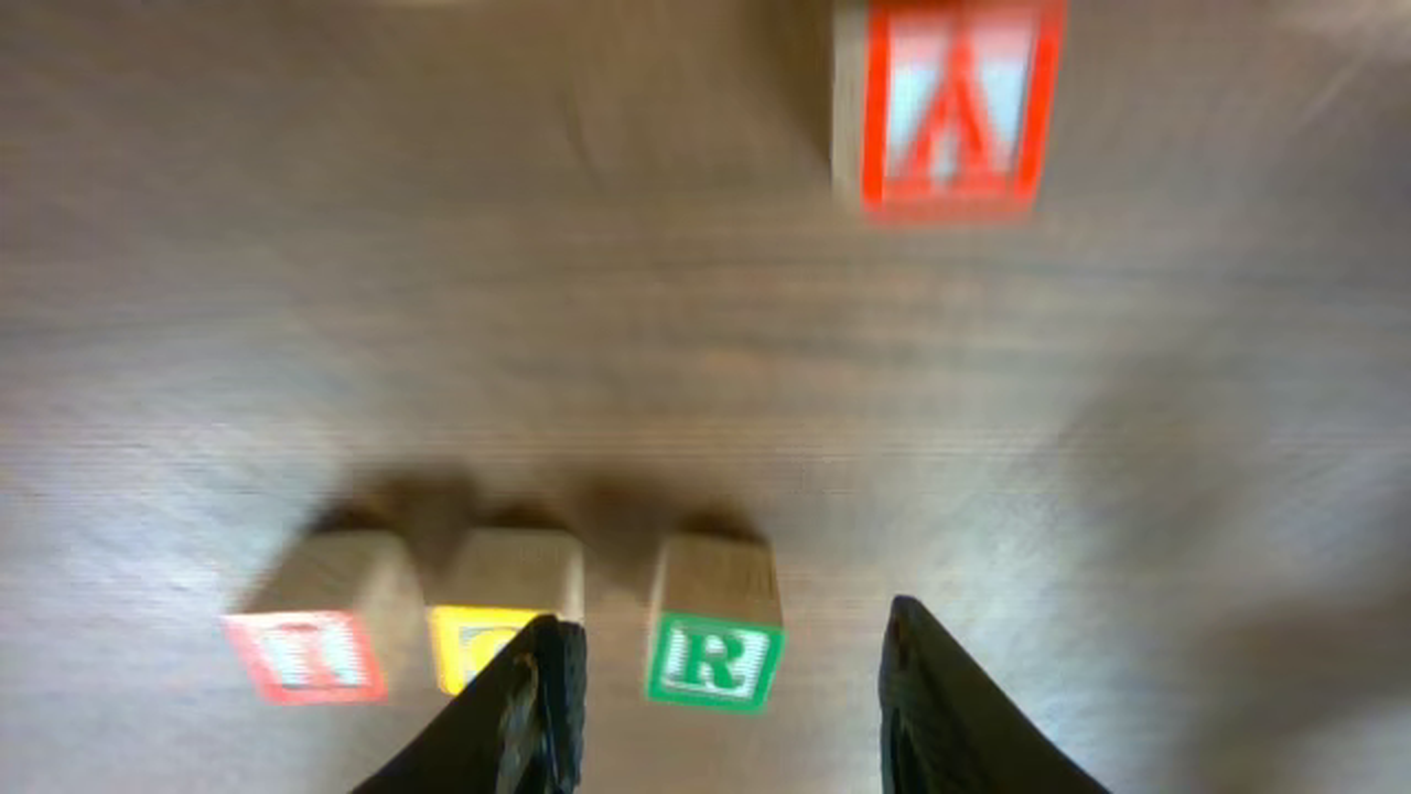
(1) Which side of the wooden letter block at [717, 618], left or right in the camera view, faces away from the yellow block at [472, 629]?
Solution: Right.
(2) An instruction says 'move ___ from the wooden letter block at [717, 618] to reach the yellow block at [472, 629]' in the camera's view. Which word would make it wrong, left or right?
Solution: Right.
